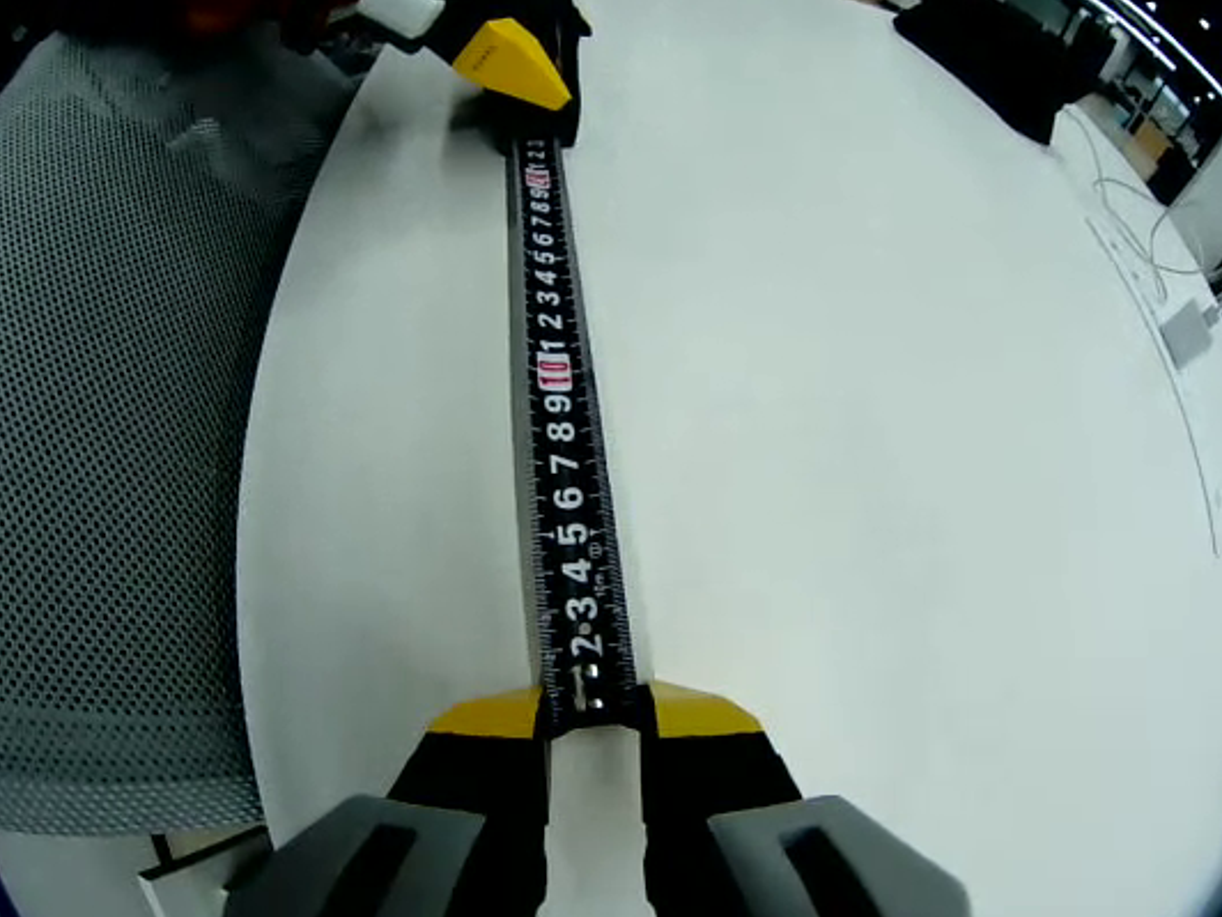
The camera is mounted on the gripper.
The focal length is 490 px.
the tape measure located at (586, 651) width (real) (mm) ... 24
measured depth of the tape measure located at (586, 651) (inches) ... 5
